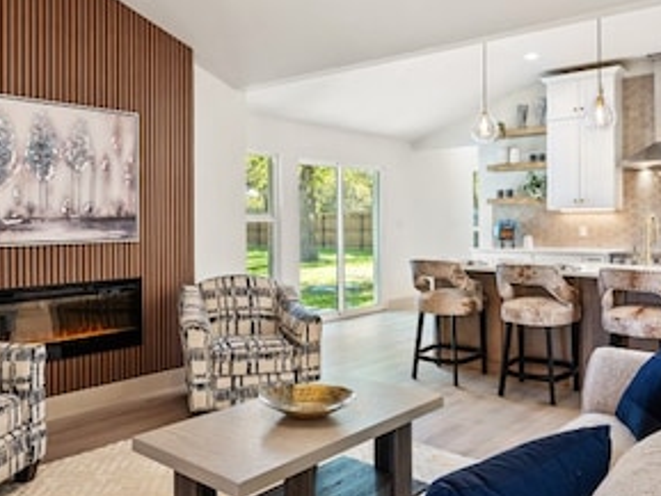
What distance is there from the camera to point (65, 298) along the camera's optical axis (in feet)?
13.7

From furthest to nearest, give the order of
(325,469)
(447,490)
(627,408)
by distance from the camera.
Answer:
(325,469), (627,408), (447,490)

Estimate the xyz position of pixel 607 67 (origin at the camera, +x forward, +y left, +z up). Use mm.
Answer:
(6810, -2968, 1950)

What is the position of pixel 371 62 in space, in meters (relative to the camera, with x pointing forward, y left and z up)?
(4.64, -0.30, 1.37)

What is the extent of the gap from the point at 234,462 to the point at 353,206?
646 centimetres

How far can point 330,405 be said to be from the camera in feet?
8.17

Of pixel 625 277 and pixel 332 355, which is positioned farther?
pixel 332 355

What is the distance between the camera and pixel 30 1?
3.87 meters

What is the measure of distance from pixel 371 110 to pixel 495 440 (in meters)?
4.88

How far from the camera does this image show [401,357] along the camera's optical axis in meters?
5.78

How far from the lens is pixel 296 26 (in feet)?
14.0

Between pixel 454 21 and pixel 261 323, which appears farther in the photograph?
pixel 261 323

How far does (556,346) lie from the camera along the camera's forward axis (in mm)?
4807

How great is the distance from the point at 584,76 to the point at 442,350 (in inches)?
141

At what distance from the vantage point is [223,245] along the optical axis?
5188mm

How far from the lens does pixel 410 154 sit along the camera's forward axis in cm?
921

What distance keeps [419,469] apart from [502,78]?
5366mm

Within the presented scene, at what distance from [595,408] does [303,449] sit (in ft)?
4.24

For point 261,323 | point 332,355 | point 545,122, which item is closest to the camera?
point 261,323

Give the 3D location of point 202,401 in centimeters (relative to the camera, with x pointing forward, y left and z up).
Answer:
(395, 78, -92)

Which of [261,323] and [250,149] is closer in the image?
[261,323]

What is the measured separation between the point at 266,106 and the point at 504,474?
20.1 feet

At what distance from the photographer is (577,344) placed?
466cm
